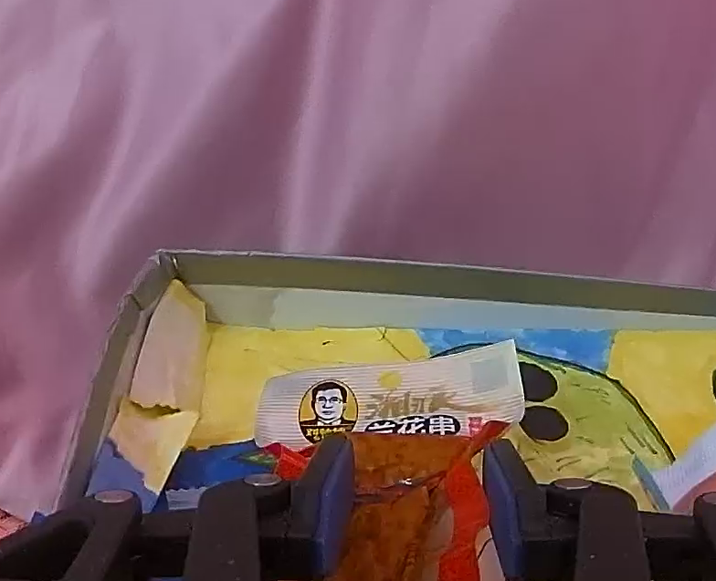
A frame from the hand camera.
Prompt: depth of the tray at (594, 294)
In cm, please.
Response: 29.0 cm

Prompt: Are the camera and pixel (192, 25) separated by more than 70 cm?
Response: no

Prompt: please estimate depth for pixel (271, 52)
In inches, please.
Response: 11.9 in

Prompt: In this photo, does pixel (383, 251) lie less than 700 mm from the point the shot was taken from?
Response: yes

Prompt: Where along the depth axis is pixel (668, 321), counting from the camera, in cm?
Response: 29.7 cm

